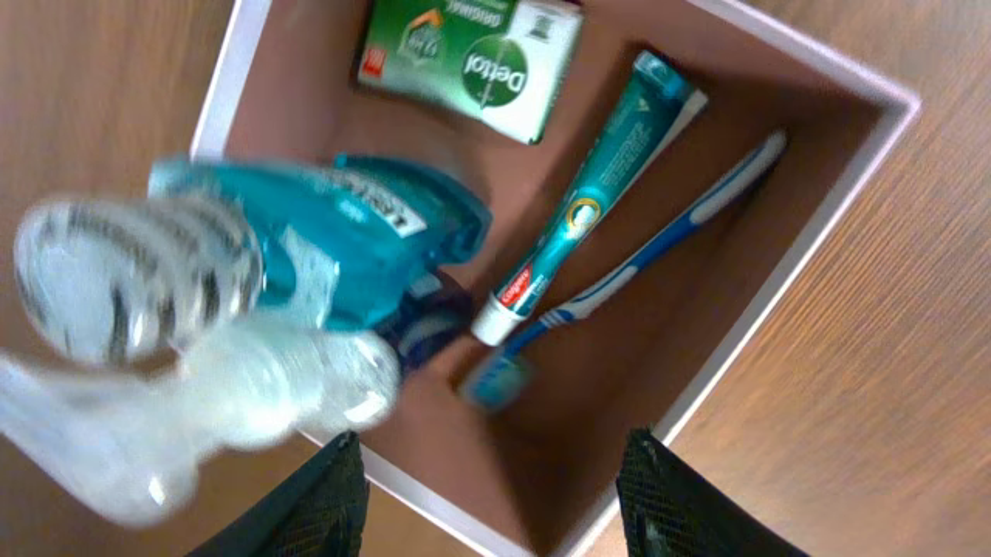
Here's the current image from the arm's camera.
**Question:** On which side of the blue toothbrush @ (x=663, y=240) does the gripper appear in the picture, right or left?
**Answer:** Left

**Question:** So, the teal toothpaste tube @ (x=587, y=198) or the container @ (x=863, y=153), which would you say is closer to the gripper's fingertips?
**Answer:** The container

**Question:** Tell me whether the container @ (x=863, y=153) has to head closer to the camera or farther from the camera to reach the green Dettol soap box @ (x=473, y=64).
**Answer:** Farther

**Question:** Across the image, toward the green Dettol soap box @ (x=473, y=64), which way does the container @ (x=863, y=153) need to go? Left or right?
**Answer:** Left

**Question:** If someone dragged the blue toothbrush @ (x=663, y=240) to the container @ (x=863, y=153), would that drag bring the object closer to the camera or farther from it?
**Answer:** Closer

**Question:** Considering only the image's vertical axis, to reach the green Dettol soap box @ (x=473, y=64), which way does the container @ (x=863, y=153) need to move?
**Answer:** Up

**Question:** If the container @ (x=863, y=153) were slid to the blue toothbrush @ (x=663, y=240), which way would it move in the image, down or up?
**Answer:** Down

